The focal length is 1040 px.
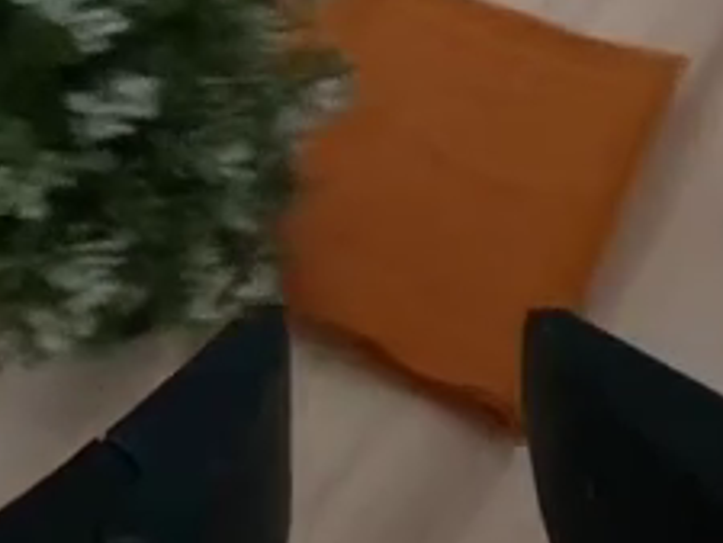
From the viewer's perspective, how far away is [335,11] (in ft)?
1.78

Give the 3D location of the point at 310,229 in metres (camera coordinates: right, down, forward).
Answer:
(-0.023, -0.018, 0.448)

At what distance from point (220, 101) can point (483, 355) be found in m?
0.18

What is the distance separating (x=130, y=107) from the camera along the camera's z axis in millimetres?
264

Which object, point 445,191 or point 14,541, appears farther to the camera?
point 445,191

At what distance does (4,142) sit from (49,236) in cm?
3.1

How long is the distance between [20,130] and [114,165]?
27mm

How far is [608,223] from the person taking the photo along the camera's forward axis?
47.4 cm

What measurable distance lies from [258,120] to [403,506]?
0.17 m

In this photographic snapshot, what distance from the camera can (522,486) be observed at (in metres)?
0.41

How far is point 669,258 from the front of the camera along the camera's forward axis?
0.47m

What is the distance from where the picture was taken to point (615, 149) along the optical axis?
0.50 m

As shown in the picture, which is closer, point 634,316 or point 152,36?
point 152,36

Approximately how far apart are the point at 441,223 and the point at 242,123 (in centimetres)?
18.5

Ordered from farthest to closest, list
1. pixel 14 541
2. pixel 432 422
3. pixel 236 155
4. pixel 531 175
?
pixel 531 175
pixel 432 422
pixel 236 155
pixel 14 541

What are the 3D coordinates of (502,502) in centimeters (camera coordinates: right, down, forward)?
(5.3, 8.7, 40.4)

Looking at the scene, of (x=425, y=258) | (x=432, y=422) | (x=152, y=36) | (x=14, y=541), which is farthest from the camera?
(x=425, y=258)

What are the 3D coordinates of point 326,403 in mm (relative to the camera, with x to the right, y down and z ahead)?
(-15, 52, 422)

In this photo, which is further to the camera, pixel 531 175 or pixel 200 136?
pixel 531 175

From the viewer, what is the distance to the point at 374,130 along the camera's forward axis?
0.49 metres

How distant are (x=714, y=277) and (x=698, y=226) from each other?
0.03 meters

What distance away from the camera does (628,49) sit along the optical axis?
54.0cm

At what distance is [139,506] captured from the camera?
0.07 m
